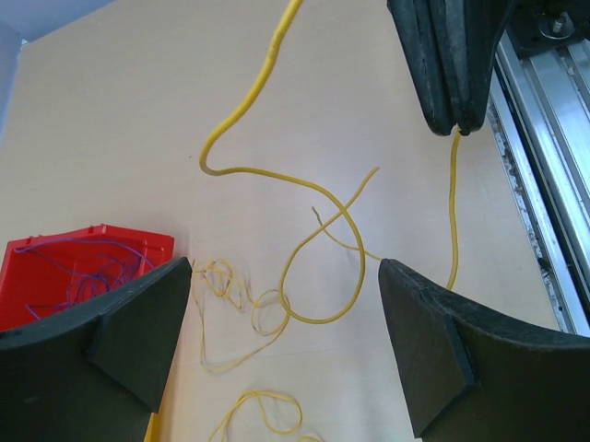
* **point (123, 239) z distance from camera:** 35 centimeters.
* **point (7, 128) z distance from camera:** 60 centimeters.
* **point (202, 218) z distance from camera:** 40 centimeters.
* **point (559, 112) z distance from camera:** 30 centimeters.
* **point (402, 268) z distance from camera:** 13 centimeters.
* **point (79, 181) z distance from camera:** 50 centimeters.
